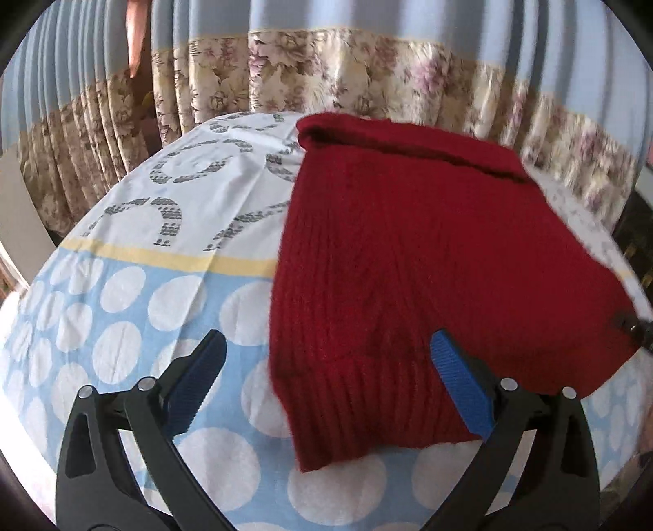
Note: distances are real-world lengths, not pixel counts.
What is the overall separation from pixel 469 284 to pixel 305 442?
0.15 meters

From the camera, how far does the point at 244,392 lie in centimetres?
11.7

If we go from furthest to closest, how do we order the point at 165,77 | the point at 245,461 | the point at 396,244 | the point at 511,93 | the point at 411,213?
1. the point at 165,77
2. the point at 511,93
3. the point at 411,213
4. the point at 396,244
5. the point at 245,461

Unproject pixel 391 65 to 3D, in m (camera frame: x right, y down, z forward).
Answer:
(0.188, -0.568, 0.553)

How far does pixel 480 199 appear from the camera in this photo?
0.26 metres

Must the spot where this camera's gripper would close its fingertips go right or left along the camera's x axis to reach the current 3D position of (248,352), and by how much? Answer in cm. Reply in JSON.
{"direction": "left", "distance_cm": 4.5}

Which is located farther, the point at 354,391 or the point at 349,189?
the point at 349,189

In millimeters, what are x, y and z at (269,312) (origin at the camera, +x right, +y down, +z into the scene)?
(-36, 32, 155)

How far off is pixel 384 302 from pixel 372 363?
42mm

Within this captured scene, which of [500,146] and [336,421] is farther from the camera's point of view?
[500,146]

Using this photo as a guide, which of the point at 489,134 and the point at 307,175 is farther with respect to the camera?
the point at 489,134

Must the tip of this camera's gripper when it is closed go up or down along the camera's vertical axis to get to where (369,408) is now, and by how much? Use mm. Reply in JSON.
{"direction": "down", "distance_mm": 35}

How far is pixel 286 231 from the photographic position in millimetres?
189

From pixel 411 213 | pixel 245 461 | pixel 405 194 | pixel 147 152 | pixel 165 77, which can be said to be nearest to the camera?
pixel 245 461

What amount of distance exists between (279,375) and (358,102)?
2.359ft

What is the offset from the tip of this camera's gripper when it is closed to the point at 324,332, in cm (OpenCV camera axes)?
(-0.1, 0.3, 0.0)

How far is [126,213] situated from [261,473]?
0.960 ft

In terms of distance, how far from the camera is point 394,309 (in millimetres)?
144

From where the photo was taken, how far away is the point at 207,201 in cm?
24.1

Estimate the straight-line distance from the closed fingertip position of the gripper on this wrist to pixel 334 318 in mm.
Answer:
9

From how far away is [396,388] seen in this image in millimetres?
109

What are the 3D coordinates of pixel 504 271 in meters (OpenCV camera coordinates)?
(0.153, 0.008, 0.178)

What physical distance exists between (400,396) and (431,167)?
30.4cm

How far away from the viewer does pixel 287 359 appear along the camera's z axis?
0.393ft

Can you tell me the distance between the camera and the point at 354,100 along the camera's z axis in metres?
0.60

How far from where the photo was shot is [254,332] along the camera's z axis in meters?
0.14

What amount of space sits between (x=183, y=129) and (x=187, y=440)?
889 mm
